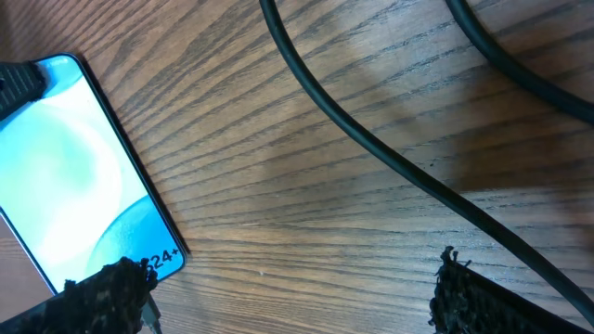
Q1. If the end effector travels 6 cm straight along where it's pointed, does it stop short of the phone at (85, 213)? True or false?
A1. true

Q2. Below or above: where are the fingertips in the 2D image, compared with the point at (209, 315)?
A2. The fingertips appear above the point at (209, 315) in the 2D image.

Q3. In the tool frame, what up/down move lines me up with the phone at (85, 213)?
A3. Shift 4.3 cm down.

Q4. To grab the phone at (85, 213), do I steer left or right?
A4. Going by the photo, left.

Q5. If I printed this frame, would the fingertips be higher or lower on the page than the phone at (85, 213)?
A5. In the frame, the fingertips appear lower than the phone at (85, 213).

